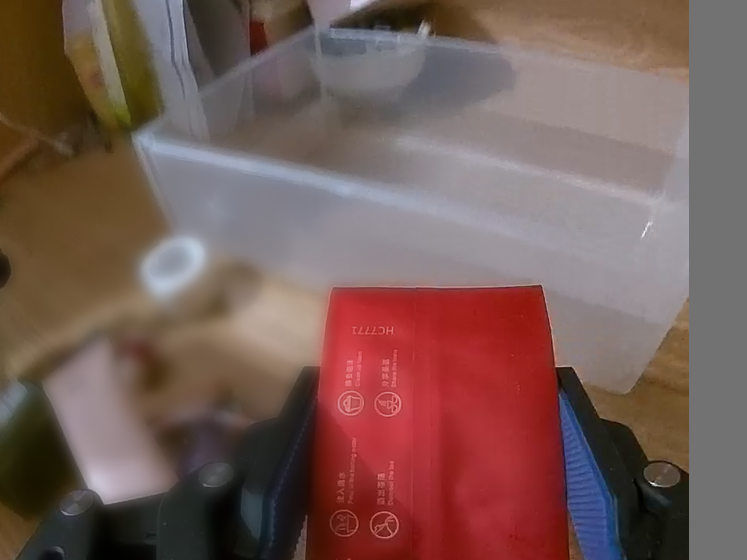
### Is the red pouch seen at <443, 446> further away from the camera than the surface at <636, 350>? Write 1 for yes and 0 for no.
0

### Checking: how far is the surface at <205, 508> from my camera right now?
7.2 cm.

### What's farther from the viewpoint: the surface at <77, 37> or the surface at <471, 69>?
the surface at <77, 37>

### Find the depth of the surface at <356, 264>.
The depth is 20.9 cm.

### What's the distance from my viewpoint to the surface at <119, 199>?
I'd say 34.4 cm.

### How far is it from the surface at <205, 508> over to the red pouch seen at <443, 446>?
approx 4.9 cm

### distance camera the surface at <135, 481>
Approximately 13.9 cm.

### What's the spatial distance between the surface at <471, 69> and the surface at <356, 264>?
Around 15.3 cm, point to point.

